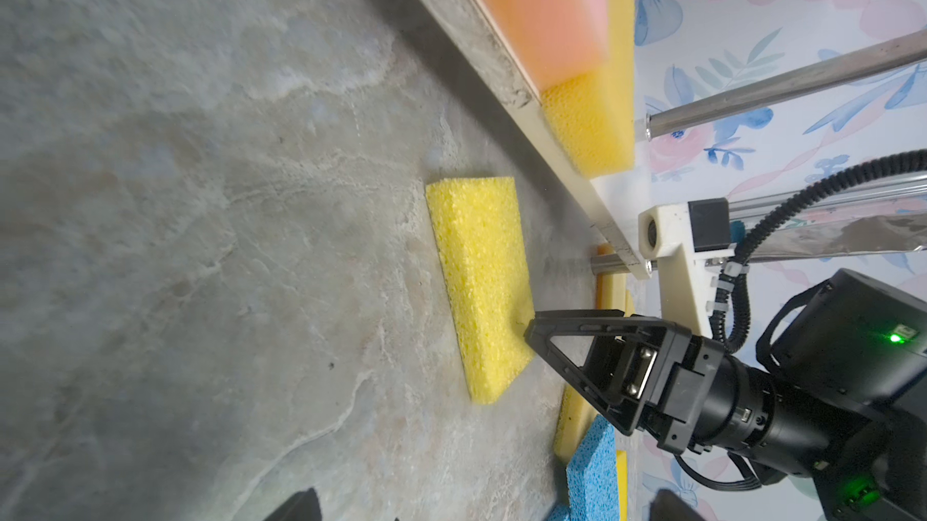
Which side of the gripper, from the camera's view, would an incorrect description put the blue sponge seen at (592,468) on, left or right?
Left.
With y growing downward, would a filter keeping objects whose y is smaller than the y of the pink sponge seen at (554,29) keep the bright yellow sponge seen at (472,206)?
No.
